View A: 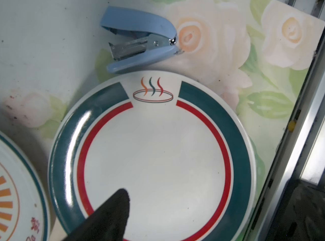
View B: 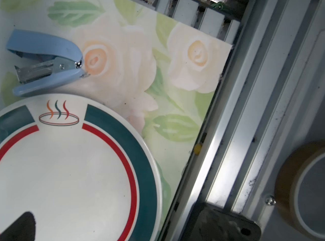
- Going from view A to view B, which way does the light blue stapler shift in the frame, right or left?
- left
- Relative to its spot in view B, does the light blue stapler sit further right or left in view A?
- right
